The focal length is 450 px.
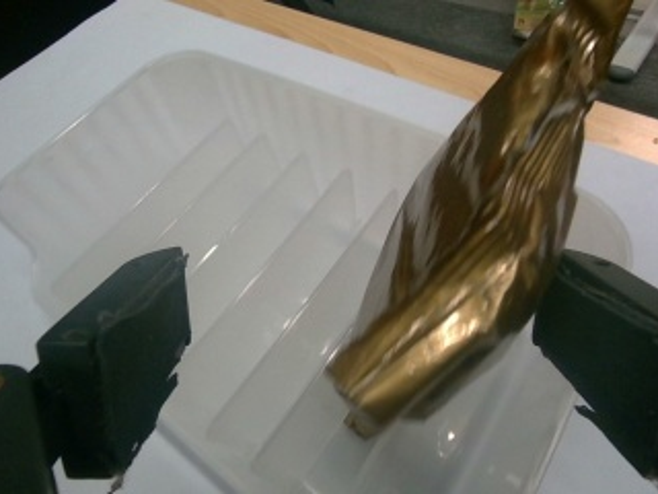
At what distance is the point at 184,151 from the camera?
261 mm

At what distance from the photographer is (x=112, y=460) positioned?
67 millimetres

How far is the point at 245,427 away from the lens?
215mm

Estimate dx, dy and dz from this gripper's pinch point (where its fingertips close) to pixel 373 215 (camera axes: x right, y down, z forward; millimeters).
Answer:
(14, -22, 111)

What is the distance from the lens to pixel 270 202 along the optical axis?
0.234 m

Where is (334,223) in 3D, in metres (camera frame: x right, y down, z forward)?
(0.003, -0.012, 0.233)

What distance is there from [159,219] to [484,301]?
18.9cm

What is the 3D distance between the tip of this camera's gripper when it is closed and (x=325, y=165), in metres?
0.123

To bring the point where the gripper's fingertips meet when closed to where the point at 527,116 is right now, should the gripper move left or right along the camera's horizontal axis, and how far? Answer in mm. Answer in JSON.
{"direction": "right", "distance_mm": 24}

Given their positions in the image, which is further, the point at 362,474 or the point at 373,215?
the point at 373,215

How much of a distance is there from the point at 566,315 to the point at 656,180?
24.0 cm

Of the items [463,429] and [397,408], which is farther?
[463,429]

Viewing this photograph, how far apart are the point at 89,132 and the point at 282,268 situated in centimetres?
11.8

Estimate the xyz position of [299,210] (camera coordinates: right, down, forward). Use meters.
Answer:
(-0.016, -0.019, 0.239)

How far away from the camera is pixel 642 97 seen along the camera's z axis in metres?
1.134

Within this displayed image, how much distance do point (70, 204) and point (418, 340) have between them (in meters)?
0.216

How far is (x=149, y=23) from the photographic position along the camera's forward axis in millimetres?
429

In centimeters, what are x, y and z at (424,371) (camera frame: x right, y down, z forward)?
(1.4, 1.8, 6.6)

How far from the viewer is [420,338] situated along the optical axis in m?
0.067

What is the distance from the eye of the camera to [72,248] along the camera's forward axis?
23.1 centimetres

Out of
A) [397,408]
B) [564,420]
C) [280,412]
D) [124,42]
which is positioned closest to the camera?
[397,408]

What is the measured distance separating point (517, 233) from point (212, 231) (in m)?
0.185

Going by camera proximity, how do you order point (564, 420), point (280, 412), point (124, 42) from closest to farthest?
1. point (564, 420)
2. point (280, 412)
3. point (124, 42)

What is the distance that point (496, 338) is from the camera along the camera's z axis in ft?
0.227

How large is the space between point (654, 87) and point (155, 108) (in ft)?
4.405

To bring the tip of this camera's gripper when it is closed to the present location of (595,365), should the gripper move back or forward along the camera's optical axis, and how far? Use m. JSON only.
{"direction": "back", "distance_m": 0.036}
